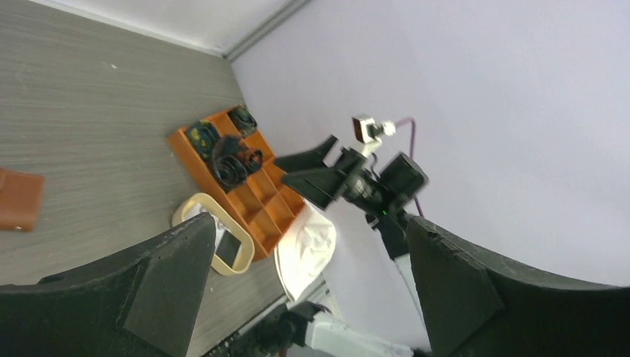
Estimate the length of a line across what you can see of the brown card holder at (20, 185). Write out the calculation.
Real span ≈ 7.9 cm
Edges: (19, 230), (22, 173)
Span in the image = √((22 - 19)² + (230 - 173)²) = 57 px
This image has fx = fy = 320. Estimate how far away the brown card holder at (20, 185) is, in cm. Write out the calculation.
Depth = focal length · real span / span in the image = 320 · 7.9 / 57 = 44.4 cm
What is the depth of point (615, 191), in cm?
65.1
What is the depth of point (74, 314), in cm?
6.1
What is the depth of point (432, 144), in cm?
80.1
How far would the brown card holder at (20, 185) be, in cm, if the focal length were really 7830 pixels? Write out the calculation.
Depth = focal length · real span / span in the image = 7830 · 7.9 / 57 = 1085.2 cm
